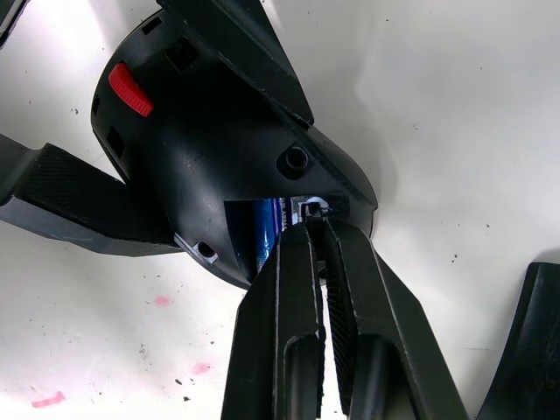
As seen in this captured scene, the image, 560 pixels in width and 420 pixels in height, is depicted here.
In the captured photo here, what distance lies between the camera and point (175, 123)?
99 mm

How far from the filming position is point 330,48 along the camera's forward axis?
113 mm

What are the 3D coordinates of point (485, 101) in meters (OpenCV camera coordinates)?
(0.066, -0.033, 0.109)

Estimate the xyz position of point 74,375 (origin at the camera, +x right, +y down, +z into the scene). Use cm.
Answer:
(-11.2, 9.4, 18.4)

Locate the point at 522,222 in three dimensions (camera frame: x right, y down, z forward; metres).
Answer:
(0.084, 0.006, 0.117)

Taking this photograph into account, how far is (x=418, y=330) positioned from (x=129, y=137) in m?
0.095

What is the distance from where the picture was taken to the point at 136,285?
15.8 centimetres

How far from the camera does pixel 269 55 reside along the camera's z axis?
86mm

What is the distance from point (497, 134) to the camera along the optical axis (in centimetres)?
11.1

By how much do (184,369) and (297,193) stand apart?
12.3cm

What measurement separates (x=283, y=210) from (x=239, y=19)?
5.5cm

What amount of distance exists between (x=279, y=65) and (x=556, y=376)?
0.137 meters

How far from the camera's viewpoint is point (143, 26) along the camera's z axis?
101 mm

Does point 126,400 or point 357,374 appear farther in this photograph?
point 126,400

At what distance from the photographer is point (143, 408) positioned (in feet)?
0.597

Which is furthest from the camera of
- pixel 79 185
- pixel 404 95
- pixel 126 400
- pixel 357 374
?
pixel 126 400

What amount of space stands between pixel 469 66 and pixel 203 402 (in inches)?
7.36

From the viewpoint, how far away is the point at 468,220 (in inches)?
4.73

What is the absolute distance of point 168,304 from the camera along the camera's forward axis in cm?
15.8

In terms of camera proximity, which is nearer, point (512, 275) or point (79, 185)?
point (79, 185)

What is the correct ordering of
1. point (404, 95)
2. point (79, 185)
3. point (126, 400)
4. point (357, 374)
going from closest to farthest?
1. point (357, 374)
2. point (79, 185)
3. point (404, 95)
4. point (126, 400)

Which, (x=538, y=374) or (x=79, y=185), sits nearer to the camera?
(x=79, y=185)

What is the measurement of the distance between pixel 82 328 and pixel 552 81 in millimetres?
221
